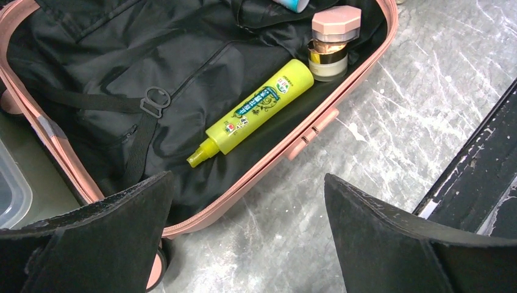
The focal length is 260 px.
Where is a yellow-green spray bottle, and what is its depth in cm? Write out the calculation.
Position in the image: (259, 113)
Edge pixels: (190, 165), (307, 68)
Size in the image = sqrt((307 - 190)^2 + (165 - 68)^2) = 152 px
Physical size ≈ 21.2 cm
Depth = focal length * physical size / size in the image = 260 * 21.2 / 152 = 36.3 cm
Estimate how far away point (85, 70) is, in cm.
41.6
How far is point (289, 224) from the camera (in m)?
0.338
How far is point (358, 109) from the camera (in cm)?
39.2
